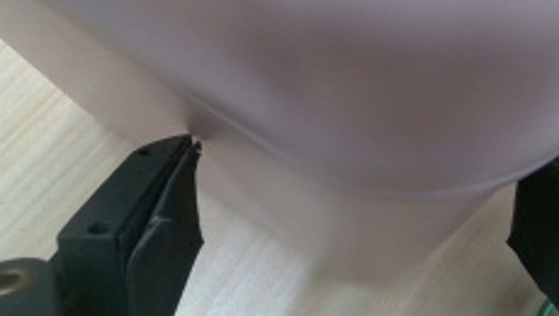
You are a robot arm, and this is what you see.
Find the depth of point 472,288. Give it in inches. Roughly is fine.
Around 7in
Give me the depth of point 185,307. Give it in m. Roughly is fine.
Around 0.18m
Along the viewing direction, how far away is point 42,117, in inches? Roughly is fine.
Around 8in
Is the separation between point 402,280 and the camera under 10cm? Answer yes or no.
No
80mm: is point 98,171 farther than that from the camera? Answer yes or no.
Yes
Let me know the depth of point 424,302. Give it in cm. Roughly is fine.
Around 17cm
